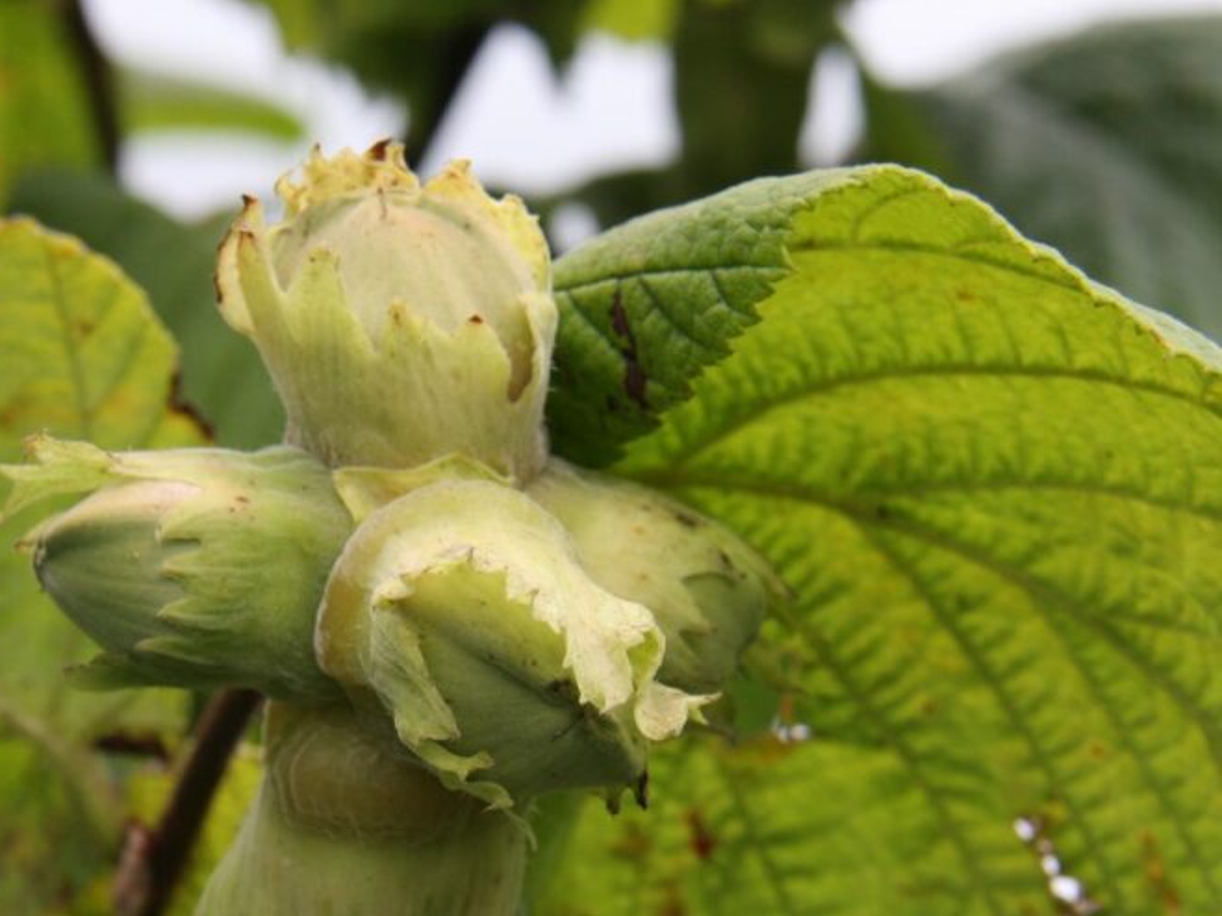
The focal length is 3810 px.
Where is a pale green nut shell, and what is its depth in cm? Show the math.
Location: (494, 646)
Endpoints: (349, 542), (642, 757)
Span in pixels = sqrt((642 - 349)^2 + (757 - 542)^2) = 363 px
True span ≈ 1.9 cm
Depth = focal length * true span / span in pixels = 3810 * 1.9 / 363 = 19.9 cm
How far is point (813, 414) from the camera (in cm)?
24.2
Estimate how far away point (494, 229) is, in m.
0.22
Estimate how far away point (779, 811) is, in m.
0.26
